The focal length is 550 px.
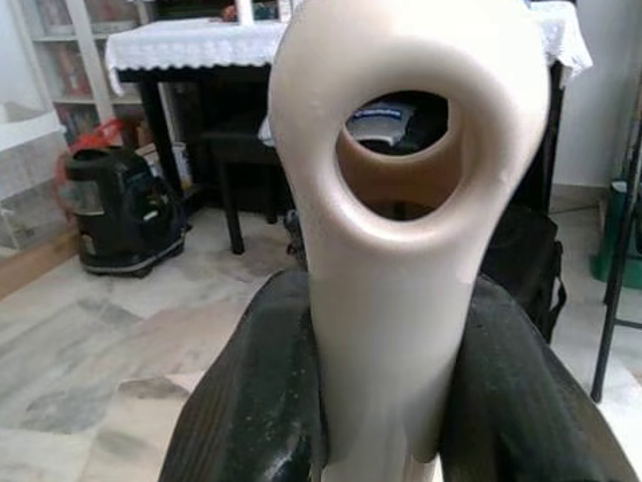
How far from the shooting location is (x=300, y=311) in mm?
73

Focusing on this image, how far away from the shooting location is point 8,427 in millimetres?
1162

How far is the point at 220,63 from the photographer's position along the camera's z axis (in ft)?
5.088

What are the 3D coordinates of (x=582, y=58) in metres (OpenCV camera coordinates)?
(0.593, -0.413, 1.212)

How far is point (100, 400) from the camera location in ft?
3.980

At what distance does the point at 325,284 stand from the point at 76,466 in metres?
1.182

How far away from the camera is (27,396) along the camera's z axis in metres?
1.243

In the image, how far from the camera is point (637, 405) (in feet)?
3.533

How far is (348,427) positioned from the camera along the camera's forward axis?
0.244ft

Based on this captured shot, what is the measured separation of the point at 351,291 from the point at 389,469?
3.2 cm

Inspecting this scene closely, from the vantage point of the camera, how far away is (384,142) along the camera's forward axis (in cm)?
136.9

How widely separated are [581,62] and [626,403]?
2.467ft

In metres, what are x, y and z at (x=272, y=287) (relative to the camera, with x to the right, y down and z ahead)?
(-0.008, 0.008, 0.088)

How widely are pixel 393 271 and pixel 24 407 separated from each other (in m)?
1.386

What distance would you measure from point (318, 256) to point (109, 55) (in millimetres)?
1832

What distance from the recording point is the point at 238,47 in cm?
151.0

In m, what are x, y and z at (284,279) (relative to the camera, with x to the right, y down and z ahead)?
(-0.006, 0.006, 0.087)

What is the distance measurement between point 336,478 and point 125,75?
1803 mm
